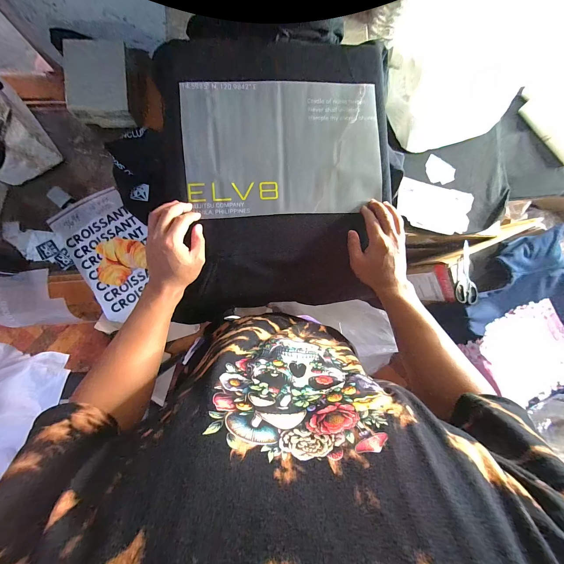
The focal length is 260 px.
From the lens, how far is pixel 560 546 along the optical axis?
0.136m

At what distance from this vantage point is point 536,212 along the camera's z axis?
46.22 inches

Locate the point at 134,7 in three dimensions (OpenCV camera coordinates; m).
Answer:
(-0.371, -0.689, 0.643)

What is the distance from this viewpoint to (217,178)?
442 mm

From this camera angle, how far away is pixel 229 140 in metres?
0.448

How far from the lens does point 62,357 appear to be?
0.719 meters

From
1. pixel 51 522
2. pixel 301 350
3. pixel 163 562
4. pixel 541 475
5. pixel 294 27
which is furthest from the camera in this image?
pixel 294 27

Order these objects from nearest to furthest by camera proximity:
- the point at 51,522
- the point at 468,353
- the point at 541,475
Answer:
the point at 51,522
the point at 541,475
the point at 468,353

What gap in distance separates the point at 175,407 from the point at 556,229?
1044mm

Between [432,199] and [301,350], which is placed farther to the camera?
[432,199]

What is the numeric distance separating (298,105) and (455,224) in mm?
580

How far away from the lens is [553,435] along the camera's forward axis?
3.302ft

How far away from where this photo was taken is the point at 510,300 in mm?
761

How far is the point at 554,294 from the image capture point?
76.7 centimetres

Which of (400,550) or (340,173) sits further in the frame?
(340,173)

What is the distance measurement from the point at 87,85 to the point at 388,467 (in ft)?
3.014

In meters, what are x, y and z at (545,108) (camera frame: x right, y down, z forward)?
(0.858, -0.563, 0.834)

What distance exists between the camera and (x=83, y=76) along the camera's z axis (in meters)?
0.614

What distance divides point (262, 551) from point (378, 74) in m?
0.666

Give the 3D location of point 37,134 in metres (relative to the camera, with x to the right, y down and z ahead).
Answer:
(-0.593, -0.357, 0.622)

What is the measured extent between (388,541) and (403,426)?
3.02 inches

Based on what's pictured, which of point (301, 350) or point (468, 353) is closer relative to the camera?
point (301, 350)

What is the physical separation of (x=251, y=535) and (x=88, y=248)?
2.522 ft
